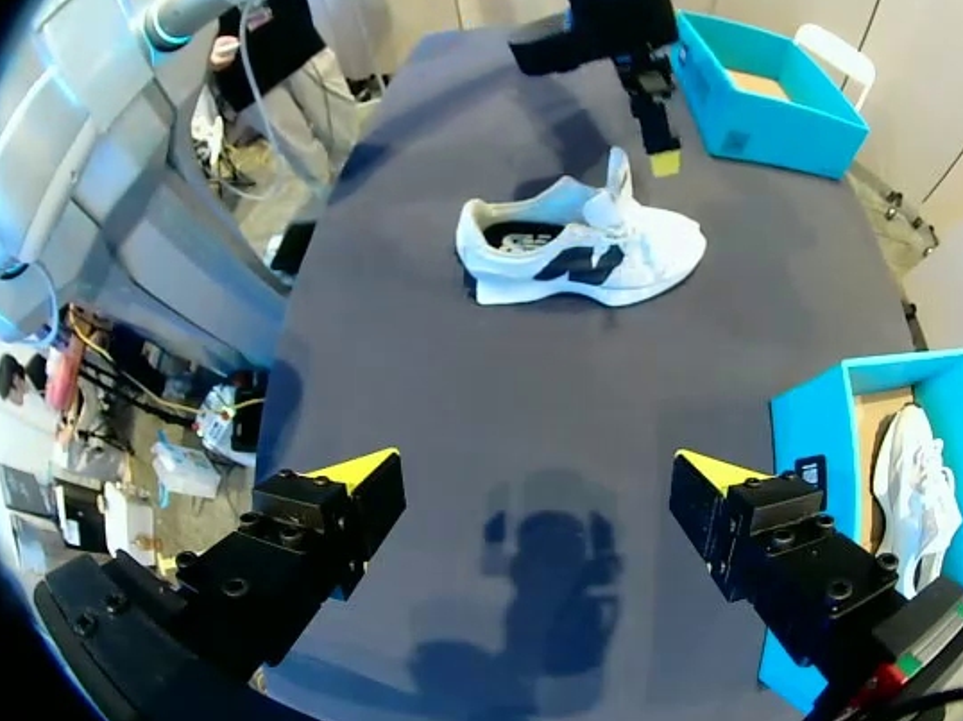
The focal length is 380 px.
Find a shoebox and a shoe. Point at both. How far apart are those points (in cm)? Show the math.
Shoebox: pixel (766, 104), depth ≈ 42.6 cm
Shoe: pixel (579, 238), depth ≈ 36.8 cm
Offset across the image ≈ 39.3 cm
Depth offset = 42.6 - 36.8 = 5.8 cm
Distance = √(offset across the image² + depth offset²) = √(39.3² + 5.8²) = 39.7 cm
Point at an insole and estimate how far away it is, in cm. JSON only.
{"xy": [516, 237], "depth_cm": 42.6}
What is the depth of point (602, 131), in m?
0.574
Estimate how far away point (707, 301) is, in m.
0.436
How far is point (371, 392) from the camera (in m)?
0.408
